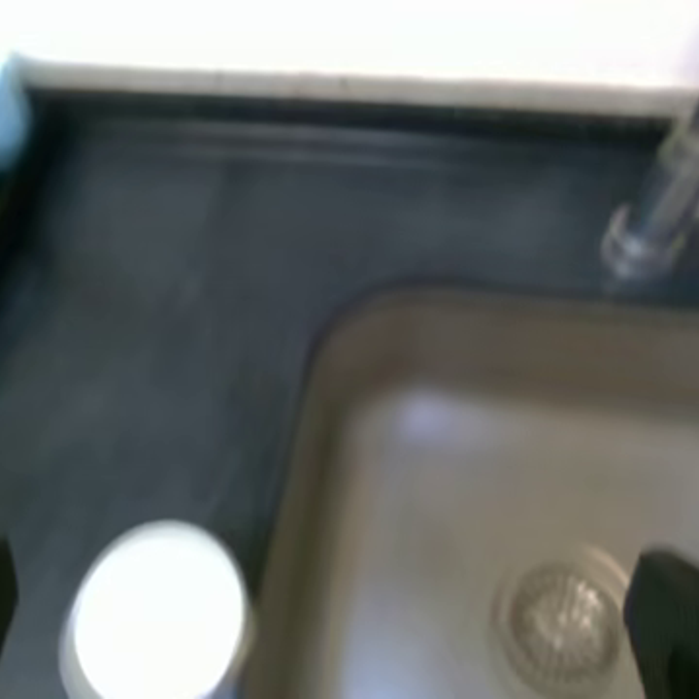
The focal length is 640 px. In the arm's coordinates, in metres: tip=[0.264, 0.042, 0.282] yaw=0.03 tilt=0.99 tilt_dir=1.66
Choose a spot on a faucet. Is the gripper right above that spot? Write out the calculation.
Faucet: pixel (651, 224)
Spot straight below the gripper: (373, 660)
Error right in the picture ~ 0.185 m
Error up in the picture ~ 0.257 m
Picture right, in the arm's axes = (cos(yaw), sin(yaw)) = (cos(0.03), sin(0.03)) = (1.000, 0.030)
Picture up, in the arm's axes = (-sin(yaw), cos(yaw)) = (-0.030, 1.000)
Move = error right * picture right + error up * picture up = 0.185 * (1.000, 0.030) + 0.257 * (-0.030, 1.000) = (0.177, 0.263) m
Target = tip + move = (0.264, 0.042) + (0.177, 0.263) = (0.441, 0.305) m
Distance to move = sqrt(0.177**2 + 0.263**2) = 0.317 m
Lined up (within 0.02 m)? 0.317 >= 0.02, so no
